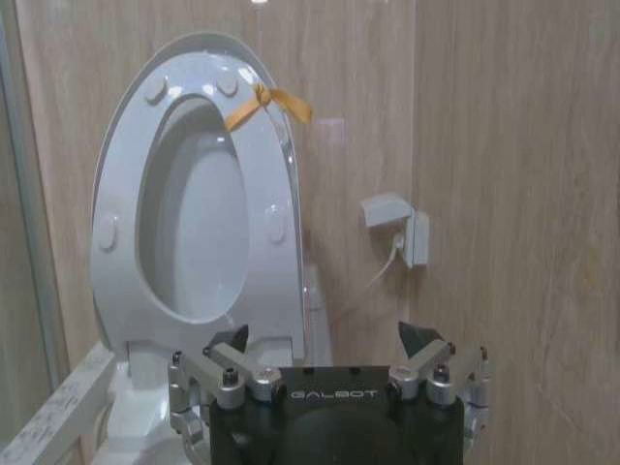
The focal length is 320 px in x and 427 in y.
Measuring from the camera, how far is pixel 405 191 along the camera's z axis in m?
0.933

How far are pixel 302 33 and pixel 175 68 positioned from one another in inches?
16.44

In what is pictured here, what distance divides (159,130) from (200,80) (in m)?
0.101

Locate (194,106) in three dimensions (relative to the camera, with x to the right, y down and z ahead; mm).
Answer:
(-218, -180, 581)

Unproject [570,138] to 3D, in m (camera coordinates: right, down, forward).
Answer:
(0.279, -0.078, 0.332)

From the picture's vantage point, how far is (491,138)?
0.484 m

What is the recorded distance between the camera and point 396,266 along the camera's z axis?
96.3 centimetres

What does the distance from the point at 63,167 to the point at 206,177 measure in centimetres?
61.2

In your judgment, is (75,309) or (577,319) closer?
(577,319)

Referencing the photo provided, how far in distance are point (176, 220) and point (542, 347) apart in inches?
24.42

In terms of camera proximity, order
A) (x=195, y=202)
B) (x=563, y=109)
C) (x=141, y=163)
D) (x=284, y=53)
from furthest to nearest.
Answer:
(x=284, y=53) → (x=195, y=202) → (x=141, y=163) → (x=563, y=109)

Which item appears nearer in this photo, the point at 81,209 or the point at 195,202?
the point at 195,202

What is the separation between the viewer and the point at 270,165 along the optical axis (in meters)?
0.541

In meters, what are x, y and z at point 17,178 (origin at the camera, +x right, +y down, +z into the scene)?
(-0.849, -0.120, 0.899)

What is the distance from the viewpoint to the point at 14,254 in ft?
2.909

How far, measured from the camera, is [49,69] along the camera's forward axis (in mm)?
889

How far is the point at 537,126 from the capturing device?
15.04 inches

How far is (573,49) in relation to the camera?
12.89 inches

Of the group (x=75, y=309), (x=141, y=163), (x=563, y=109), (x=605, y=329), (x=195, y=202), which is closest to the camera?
(x=605, y=329)

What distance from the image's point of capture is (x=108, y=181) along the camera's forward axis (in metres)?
0.563

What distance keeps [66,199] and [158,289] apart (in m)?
0.586

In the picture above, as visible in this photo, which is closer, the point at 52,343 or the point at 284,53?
the point at 284,53

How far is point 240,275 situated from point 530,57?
1.733ft
